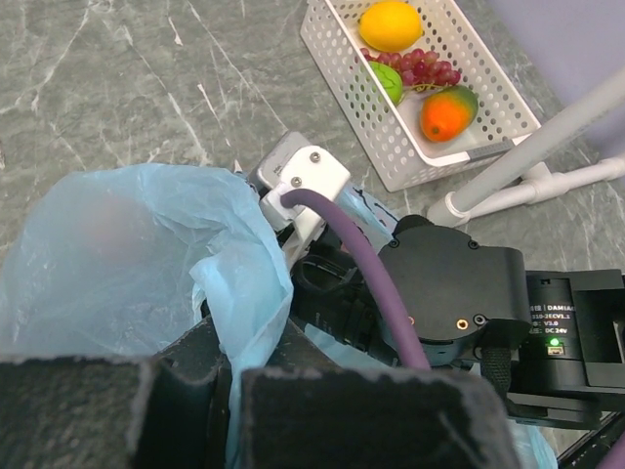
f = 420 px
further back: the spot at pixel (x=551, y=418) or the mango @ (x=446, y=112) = the mango @ (x=446, y=112)
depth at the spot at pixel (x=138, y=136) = 0.44 meters
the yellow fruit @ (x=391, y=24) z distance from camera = 0.59 meters
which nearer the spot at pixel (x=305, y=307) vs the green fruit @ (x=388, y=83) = the spot at pixel (x=305, y=307)
